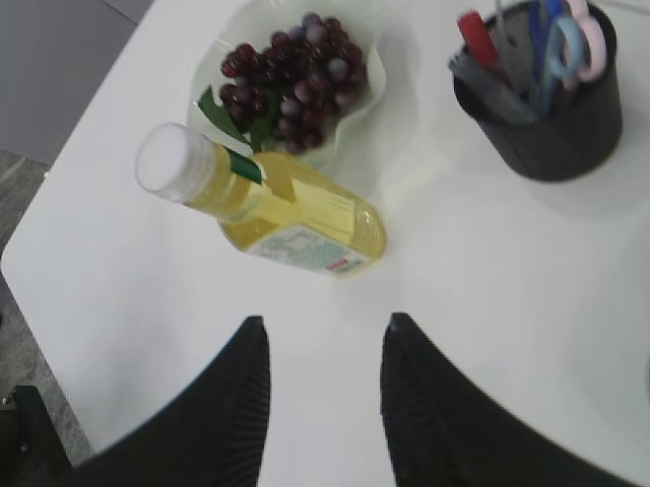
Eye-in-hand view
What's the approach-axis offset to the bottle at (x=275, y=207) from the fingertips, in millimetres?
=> Looks like 175 millimetres.
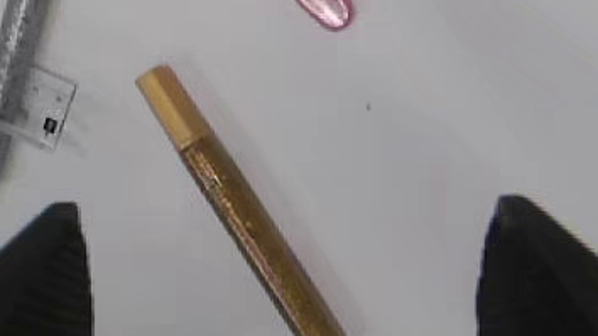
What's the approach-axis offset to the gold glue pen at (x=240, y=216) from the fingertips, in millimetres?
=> Looks like 153 millimetres.
